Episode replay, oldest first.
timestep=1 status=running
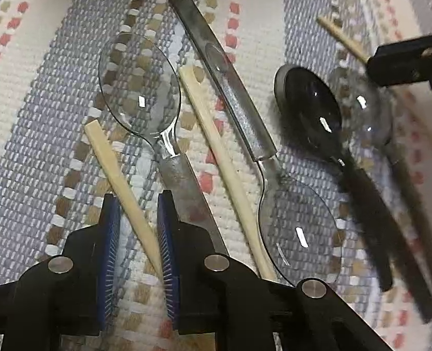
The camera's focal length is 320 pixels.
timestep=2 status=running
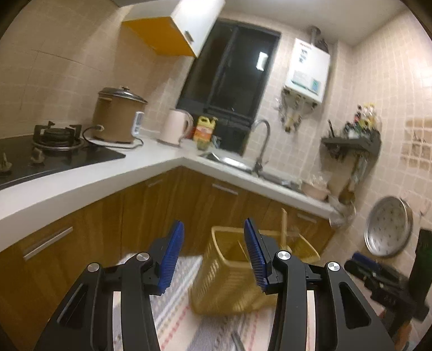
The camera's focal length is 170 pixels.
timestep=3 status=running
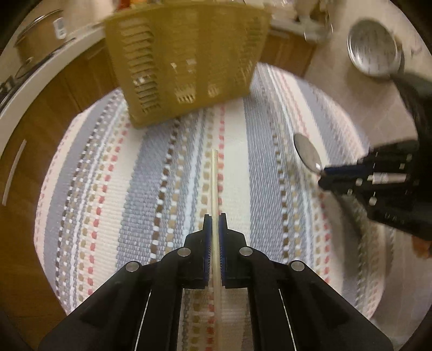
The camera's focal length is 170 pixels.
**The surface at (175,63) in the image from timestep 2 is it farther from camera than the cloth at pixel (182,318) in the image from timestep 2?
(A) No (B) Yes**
(B)

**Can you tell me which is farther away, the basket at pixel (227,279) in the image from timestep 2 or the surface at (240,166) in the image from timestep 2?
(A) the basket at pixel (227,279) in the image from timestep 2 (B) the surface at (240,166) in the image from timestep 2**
(B)

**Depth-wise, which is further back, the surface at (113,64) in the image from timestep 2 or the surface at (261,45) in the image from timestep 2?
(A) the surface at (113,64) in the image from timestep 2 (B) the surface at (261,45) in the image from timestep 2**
(B)

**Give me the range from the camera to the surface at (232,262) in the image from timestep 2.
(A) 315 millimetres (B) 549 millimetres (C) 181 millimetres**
(C)

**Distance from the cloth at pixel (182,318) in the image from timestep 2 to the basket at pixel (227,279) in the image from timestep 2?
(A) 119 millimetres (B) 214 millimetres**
(A)

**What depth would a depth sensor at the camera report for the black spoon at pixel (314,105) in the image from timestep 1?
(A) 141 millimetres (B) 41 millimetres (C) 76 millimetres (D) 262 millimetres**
(A)

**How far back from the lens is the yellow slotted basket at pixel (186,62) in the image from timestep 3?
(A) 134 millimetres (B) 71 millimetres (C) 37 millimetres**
(A)

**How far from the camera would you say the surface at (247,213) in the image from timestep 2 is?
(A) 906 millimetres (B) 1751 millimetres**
(A)

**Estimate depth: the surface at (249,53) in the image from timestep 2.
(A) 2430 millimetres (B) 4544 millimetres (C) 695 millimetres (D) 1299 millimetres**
(D)

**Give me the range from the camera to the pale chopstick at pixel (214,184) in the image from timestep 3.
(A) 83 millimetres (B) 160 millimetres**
(B)

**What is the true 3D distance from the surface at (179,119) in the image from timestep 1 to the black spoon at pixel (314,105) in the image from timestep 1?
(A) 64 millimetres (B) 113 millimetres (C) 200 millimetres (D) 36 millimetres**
(A)

